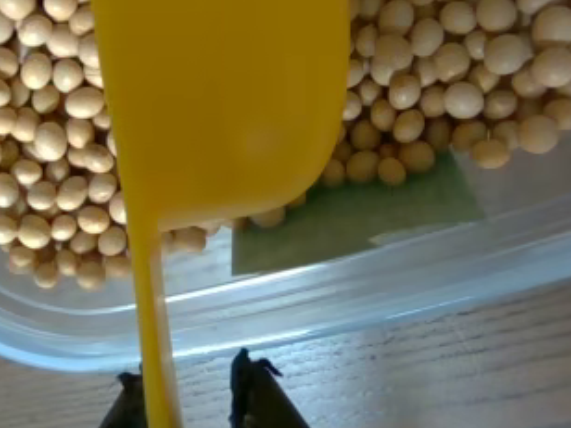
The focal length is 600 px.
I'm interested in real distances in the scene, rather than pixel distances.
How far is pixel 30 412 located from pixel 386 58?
199mm

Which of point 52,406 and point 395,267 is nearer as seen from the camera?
point 395,267

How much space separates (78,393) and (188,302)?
0.432ft

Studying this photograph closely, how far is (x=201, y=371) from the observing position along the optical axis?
0.22 metres

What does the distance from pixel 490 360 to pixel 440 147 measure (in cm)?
11.5

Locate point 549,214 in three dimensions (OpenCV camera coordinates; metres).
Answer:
(0.044, 0.000, 0.110)

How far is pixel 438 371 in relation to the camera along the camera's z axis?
0.714 ft

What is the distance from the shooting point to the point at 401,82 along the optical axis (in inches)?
4.73

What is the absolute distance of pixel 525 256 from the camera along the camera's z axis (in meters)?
0.11

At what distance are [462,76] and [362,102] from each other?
19 millimetres

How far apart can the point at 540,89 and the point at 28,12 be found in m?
0.10

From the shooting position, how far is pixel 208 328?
0.12 metres

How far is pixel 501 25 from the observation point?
11.5 cm

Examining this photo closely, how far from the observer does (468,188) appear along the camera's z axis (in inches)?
4.77

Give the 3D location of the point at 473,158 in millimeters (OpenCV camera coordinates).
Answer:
(35, -11, 123)

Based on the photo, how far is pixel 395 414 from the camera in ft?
0.75

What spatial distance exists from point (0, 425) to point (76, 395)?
0.04 m

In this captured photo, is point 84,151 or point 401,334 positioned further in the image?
point 401,334

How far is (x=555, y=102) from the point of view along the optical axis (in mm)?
120

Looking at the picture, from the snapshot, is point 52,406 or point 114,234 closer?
point 114,234

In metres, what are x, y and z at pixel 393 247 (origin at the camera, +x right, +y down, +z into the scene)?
(0.019, 0.006, 0.115)
